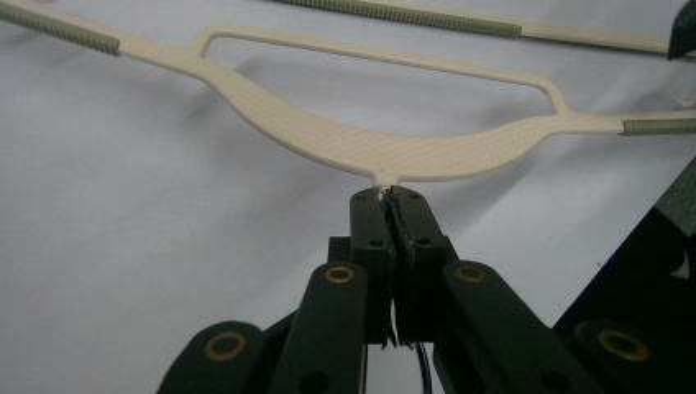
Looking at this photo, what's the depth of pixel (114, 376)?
approx. 12.3 cm
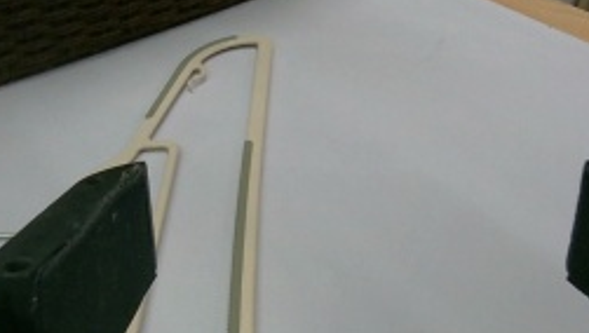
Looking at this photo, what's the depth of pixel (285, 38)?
approx. 44.1 cm
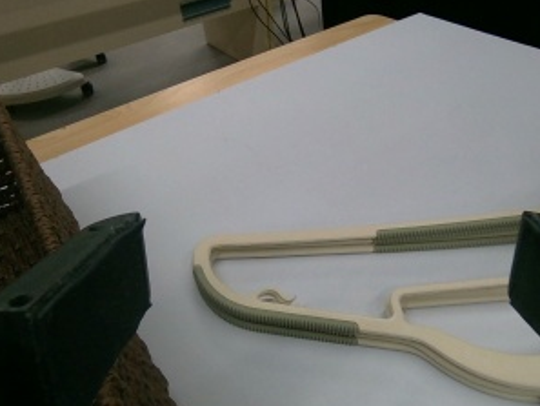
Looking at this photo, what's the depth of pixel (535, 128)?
approx. 39.4 cm
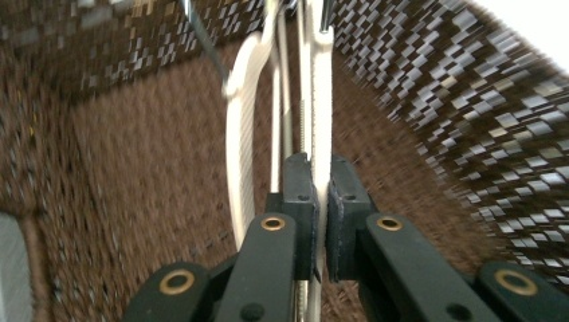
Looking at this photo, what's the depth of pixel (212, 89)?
approx. 27.8 cm
